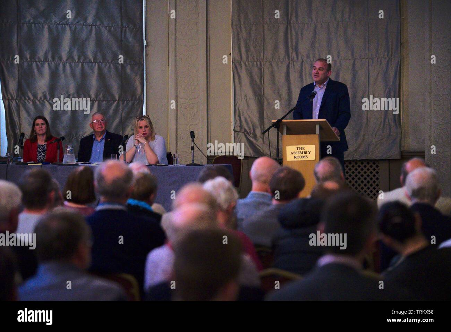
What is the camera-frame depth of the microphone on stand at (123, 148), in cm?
1129.7
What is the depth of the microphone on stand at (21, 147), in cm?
1173.4
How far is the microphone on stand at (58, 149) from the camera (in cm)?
1232.8
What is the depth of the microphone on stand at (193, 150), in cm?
1183.6
